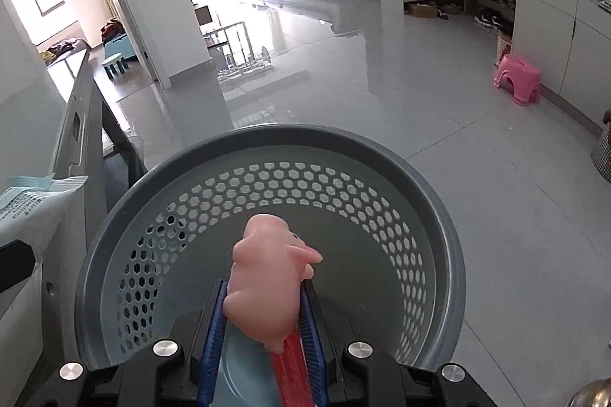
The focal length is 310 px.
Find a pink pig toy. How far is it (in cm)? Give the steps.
Position in the image: (272, 261)
Endpoints: (245, 334), (288, 227)
Apparent size = √((288 - 245)² + (334 - 227)²) = 115 px
True size ≈ 4.2 cm
Depth = focal length · true size / apparent size = 310 · 4.2 / 115 = 11.3 cm
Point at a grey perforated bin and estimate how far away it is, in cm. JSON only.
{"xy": [392, 268], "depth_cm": 24.7}
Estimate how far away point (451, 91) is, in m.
1.457
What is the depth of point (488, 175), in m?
1.050
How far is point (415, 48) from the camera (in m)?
1.873
